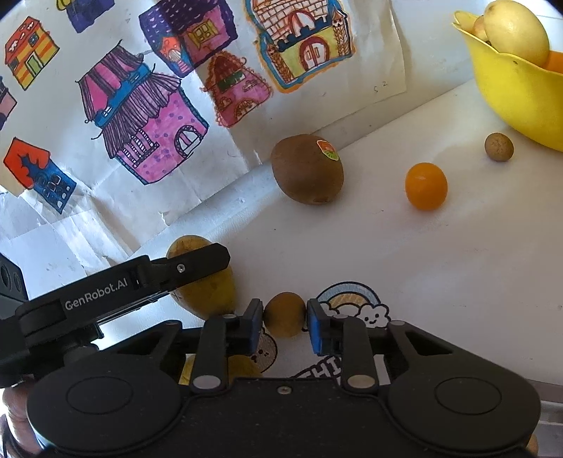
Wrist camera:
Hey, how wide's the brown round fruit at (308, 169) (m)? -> It measures about 0.054 m.
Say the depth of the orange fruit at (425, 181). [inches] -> Close to 6.4 in.
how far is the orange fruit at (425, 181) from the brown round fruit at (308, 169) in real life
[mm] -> My estimate is 87 mm.
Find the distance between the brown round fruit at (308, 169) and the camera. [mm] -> Its depth is about 192 mm.
